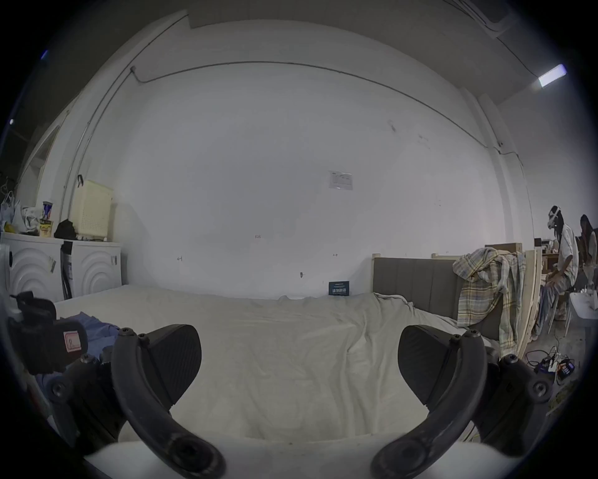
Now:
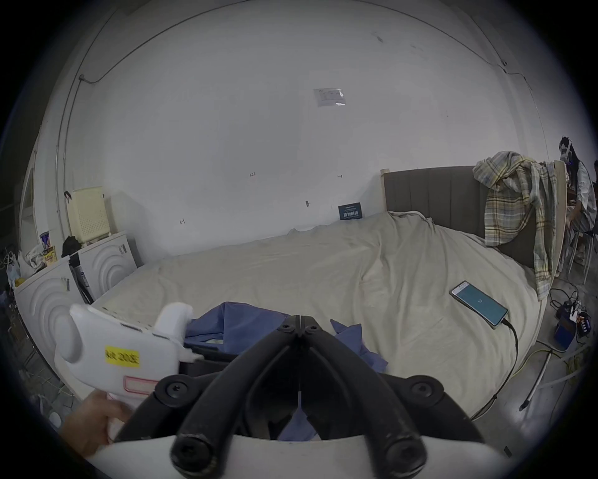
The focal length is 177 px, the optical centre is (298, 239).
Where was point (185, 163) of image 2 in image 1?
[198, 205]
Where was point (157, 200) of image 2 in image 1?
[161, 228]
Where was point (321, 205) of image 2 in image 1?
[313, 278]
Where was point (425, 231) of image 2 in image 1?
[405, 313]
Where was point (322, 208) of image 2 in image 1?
[314, 281]
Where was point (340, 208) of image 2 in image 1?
[330, 284]
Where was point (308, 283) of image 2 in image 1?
[300, 349]
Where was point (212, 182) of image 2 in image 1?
[218, 232]
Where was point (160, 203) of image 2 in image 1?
[163, 233]
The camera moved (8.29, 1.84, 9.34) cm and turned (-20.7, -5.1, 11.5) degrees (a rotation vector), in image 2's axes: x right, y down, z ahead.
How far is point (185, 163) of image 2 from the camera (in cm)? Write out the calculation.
Match in image 1: (198, 205)
Lens distortion: too large to triangulate
Depth ≈ 108.4 cm
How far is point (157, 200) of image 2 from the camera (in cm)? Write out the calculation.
Match in image 1: (161, 228)
Lens distortion: too large to triangulate
Depth ≈ 113.0 cm
